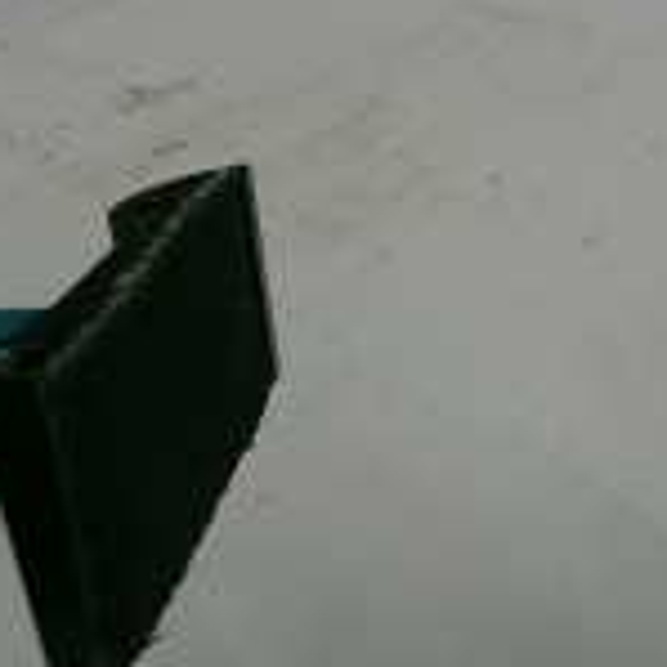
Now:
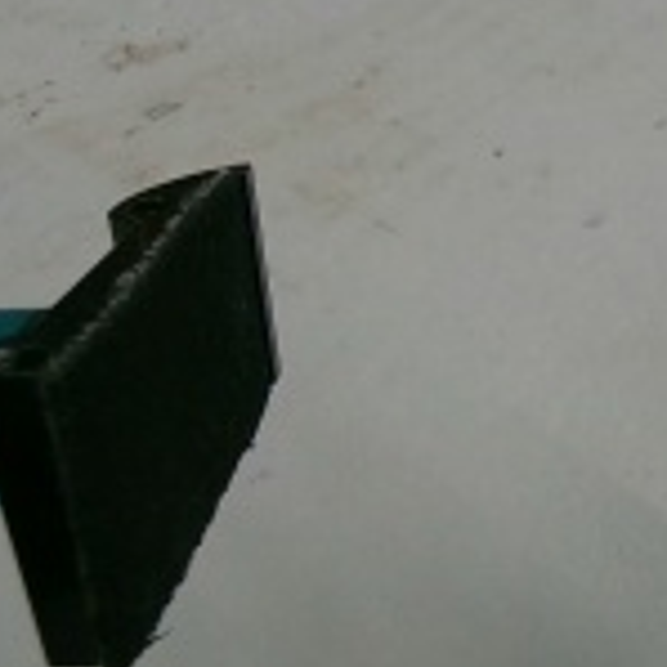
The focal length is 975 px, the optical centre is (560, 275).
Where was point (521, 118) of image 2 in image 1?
[518, 143]
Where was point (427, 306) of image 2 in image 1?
[426, 330]
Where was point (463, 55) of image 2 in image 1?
[461, 85]
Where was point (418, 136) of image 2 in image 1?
[417, 164]
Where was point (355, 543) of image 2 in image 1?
[357, 563]
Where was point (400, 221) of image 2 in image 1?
[400, 248]
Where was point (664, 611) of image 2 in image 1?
[659, 621]
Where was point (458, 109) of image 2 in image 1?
[457, 137]
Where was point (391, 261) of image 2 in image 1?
[391, 287]
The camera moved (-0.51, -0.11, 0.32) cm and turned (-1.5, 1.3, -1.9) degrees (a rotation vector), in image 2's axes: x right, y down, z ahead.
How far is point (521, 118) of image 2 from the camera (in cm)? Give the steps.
Same point in image 1: (518, 143)
Lens distortion: small
Corrected for the turn = (518, 143) rotated by (1.5, -1.3, 1.9) degrees = (500, 115)
Shift in x = 500 − 521 = -21 px
Pixels from centre = 500 − 560 = -60 px
Depth = (focal length × move right − pixels from centre × move ahead) ÷ shift = (975 × (-0.51) − (-60) × 0.32) ÷ (-21) = (-497.25 − (-19.2)) ÷ (-21) = -478.05 ÷ (-21) = 22.8 cm
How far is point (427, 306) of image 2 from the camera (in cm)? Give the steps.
Same point in image 1: (426, 330)
Lens distortion: small
Corrected for the turn = (426, 330) rotated by (1.5, -1.3, 1.9) degrees = (402, 300)
Shift in x = 402 − 427 = -25 px
Pixels from centre = 402 − 560 = -158 px
Depth = (focal length × move right − pixels from centre × move ahead) ÷ shift = (975 × (-0.51) − (-158) × 0.32) ÷ (-25) = (-497.25 − (-50.56)) ÷ (-25) = -446.69 ÷ (-25) = 17.9 cm
